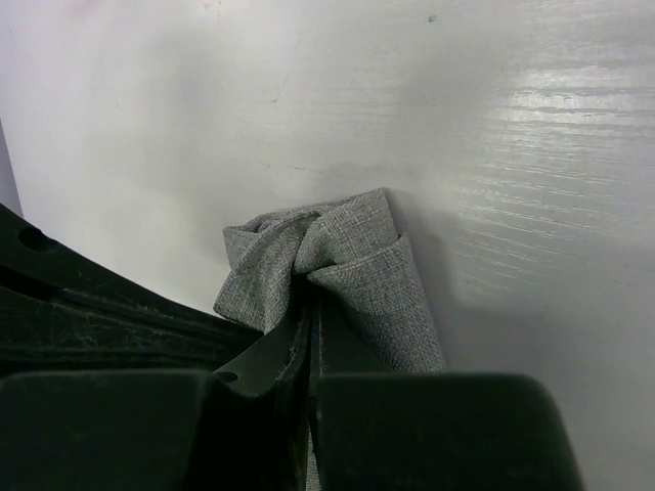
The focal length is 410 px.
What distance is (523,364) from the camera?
0.11 metres

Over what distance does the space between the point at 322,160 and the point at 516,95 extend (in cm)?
6.6

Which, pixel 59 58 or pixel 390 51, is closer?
pixel 390 51

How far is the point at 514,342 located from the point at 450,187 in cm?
4.5

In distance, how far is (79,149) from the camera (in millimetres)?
324

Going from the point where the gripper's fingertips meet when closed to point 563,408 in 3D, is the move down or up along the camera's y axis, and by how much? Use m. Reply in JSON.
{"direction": "down", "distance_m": 0.021}

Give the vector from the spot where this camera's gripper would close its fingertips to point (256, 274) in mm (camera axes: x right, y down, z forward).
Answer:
(-18, -11, -19)

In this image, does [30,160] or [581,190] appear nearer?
[581,190]

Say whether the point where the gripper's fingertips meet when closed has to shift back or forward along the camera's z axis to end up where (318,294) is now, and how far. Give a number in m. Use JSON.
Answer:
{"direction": "back", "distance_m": 0.019}

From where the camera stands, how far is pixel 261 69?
154 mm

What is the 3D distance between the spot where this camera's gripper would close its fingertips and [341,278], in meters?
0.04

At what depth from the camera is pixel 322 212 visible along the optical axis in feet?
0.40

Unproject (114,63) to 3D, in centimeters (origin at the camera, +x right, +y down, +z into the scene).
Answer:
(-13.2, -11.3, 24.6)

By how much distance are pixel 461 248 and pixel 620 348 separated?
43 mm

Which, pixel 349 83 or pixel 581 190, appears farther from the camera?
pixel 349 83

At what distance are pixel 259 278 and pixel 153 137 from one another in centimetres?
14.7

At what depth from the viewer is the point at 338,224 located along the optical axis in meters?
0.11

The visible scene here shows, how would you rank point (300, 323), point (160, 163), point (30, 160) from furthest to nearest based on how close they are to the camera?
1. point (30, 160)
2. point (160, 163)
3. point (300, 323)

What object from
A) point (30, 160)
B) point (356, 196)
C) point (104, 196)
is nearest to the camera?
point (356, 196)

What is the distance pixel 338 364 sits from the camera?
0.268ft

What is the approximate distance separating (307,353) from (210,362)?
4.0 centimetres

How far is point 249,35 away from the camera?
155 millimetres

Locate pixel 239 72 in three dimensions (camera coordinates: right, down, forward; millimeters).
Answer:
(-36, -72, 163)

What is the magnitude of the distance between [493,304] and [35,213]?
56.9 cm

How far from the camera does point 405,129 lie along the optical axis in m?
0.12

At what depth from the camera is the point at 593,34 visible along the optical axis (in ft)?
0.27

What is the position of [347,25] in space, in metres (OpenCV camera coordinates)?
(0.005, -0.068, 0.122)
